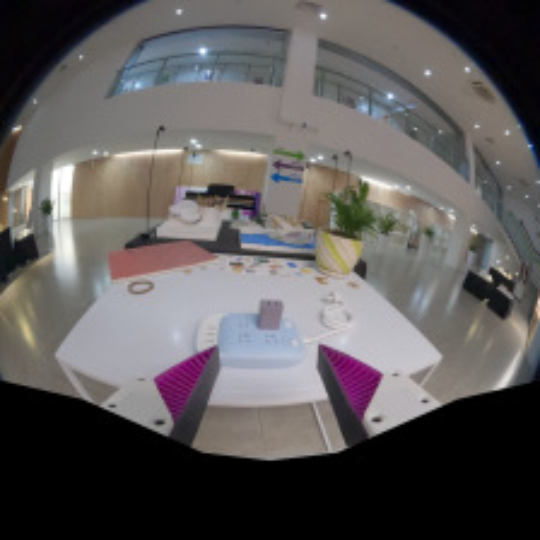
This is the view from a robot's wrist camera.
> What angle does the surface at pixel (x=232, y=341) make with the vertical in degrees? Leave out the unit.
80
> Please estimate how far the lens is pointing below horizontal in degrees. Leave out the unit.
21
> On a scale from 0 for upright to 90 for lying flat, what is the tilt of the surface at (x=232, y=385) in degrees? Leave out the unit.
90
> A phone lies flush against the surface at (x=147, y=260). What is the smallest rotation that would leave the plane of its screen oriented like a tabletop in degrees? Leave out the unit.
1
